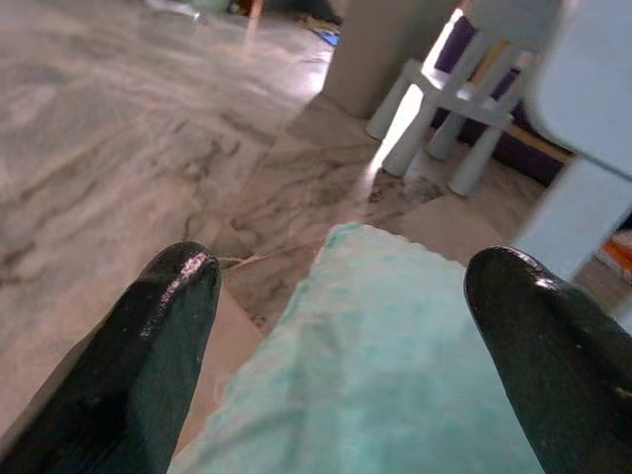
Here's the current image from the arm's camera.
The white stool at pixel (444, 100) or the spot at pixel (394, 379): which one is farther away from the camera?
the white stool at pixel (444, 100)
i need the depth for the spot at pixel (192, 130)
96.2 cm
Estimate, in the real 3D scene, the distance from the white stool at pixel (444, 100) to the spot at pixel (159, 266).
111.3 cm
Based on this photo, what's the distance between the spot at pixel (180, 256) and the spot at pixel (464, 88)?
120.6 cm
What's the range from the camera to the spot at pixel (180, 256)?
8.9 cm
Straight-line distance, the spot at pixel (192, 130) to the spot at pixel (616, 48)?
89.0 cm
